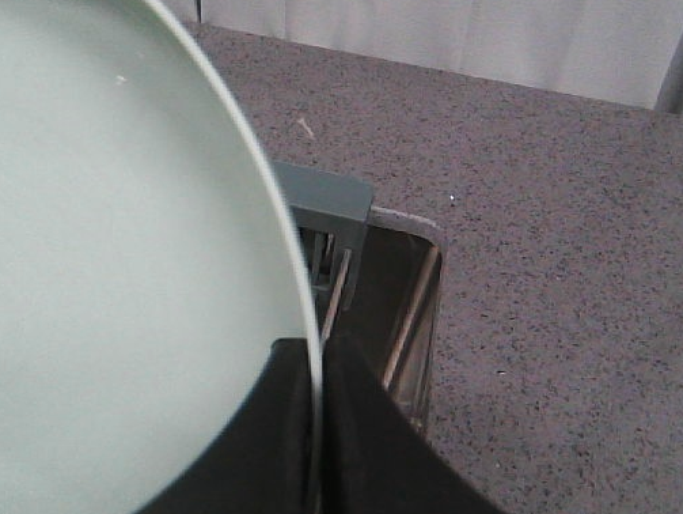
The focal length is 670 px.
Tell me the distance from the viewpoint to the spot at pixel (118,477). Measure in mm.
150

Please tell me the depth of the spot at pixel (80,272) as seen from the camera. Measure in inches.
5.8

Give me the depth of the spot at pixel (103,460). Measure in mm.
151

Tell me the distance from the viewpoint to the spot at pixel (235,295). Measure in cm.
13.7

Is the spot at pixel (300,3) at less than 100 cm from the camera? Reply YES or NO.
YES

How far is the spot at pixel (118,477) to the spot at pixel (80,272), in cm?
4.5

